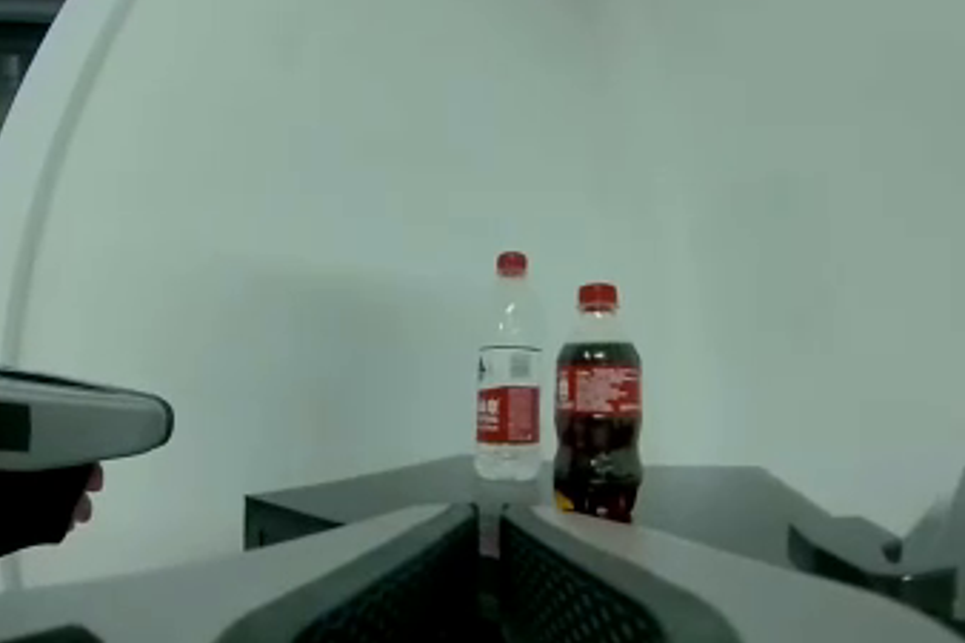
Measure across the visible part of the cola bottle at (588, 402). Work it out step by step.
Actual span ≈ 5.6 cm
Endpoints: (555, 402), (640, 402)
Span in the image = 640 − 555 = 85 px
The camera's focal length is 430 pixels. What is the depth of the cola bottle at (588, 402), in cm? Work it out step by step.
Distance = focal length × actual span / span in the image = 430 × 5.6 / 85 = 28.3 cm
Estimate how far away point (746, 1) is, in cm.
61.7
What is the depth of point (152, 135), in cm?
49.2
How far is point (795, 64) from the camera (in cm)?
54.6
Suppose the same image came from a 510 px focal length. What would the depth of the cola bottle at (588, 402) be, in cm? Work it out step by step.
Distance = focal length × actual span / span in the image = 510 × 5.6 / 85 = 33.6 cm
